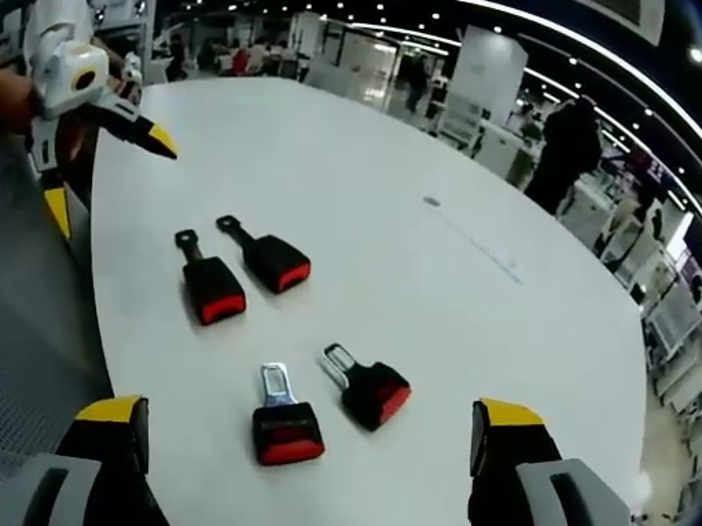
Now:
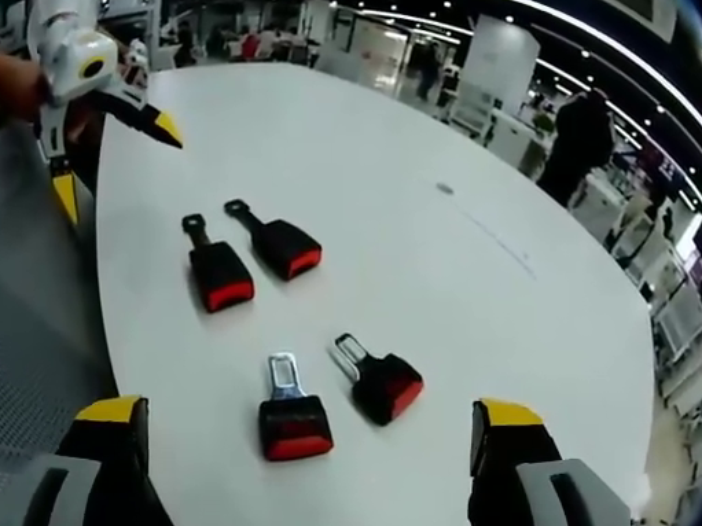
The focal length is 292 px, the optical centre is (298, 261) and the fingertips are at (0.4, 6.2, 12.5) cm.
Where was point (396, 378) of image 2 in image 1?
[384, 384]
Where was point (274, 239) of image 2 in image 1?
[264, 254]
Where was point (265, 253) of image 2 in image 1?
[256, 267]
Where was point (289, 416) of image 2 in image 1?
[281, 422]
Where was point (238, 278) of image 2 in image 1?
[230, 291]
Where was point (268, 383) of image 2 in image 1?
[261, 392]
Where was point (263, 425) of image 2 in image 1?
[256, 431]
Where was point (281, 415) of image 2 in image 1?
[274, 422]
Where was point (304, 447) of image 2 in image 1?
[296, 451]
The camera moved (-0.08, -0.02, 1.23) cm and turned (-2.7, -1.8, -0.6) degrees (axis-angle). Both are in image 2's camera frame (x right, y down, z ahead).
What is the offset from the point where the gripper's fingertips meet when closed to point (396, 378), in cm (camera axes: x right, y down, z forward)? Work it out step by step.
Match in image 1: (384, 384)
Lens distortion: too large to triangulate
Depth ≈ 21.7 cm
Right of the camera ≈ 8.0 cm
Down from the camera ≈ 9.6 cm
Offset = (right, down, depth) - fingertips = (8.0, 9.6, 21.7) - (0.4, 6.2, 12.5) = (7.6, 3.4, 9.2) cm
Between the fingers? no
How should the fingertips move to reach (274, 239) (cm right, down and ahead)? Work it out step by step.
Match in image 1: (264, 254)
Lens distortion: small
With the camera's turn undone = (264, 254) rotated by (2.7, 1.8, 0.6) degrees = (273, 240)
Shift in x = 273 - 274 = -1 px, too small to triangulate
Depth ≈ 31.6 cm
Right of the camera = (x - centre x) · depth / focal length = (274 - 298) · 31.6 / 292 = -2.6 cm
Down from the camera = (y - centre y) · depth / focal length = (239 - 261) · 31.6 / 292 = -2.4 cm
Offset = (right, down, depth) - fingertips = (-2.6, -2.4, 31.6) - (0.4, 6.2, 12.5) = (-3.0, -8.6, 19.1) cm
Between the fingers? no
